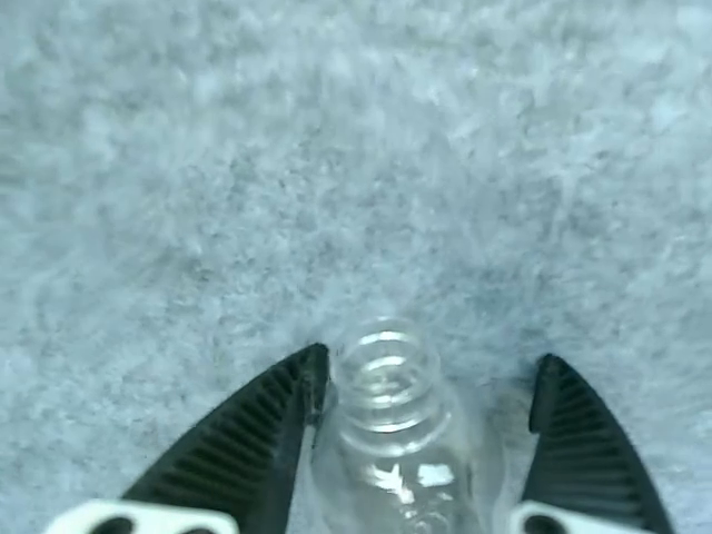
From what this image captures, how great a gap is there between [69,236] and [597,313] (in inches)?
4.44

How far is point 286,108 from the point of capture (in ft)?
0.299

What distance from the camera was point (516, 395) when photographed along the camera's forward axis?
4.68 inches

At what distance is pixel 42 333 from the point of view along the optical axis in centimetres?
11.8

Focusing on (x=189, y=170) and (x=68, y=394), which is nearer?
(x=189, y=170)

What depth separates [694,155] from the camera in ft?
0.299

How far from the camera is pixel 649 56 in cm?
8.4

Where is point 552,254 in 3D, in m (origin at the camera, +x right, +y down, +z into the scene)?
(0.037, -0.003, 0.102)

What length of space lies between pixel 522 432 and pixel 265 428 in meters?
0.064

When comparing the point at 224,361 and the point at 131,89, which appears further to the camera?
the point at 224,361

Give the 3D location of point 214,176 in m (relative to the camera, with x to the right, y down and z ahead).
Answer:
(-0.030, -0.018, 0.098)

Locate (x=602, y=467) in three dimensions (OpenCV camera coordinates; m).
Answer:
(0.039, 0.033, 0.084)

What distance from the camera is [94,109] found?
0.093 metres

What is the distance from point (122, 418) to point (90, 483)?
0.097ft

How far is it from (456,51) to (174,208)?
0.062 metres

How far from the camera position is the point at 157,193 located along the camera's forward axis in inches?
3.94

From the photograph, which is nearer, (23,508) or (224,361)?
(224,361)

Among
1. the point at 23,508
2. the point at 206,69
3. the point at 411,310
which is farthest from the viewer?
the point at 23,508

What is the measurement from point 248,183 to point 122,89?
2.7 cm

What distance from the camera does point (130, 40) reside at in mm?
87

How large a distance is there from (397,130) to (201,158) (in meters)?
0.038

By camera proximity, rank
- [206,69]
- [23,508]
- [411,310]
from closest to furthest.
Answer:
1. [206,69]
2. [411,310]
3. [23,508]

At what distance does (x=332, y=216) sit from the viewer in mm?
100
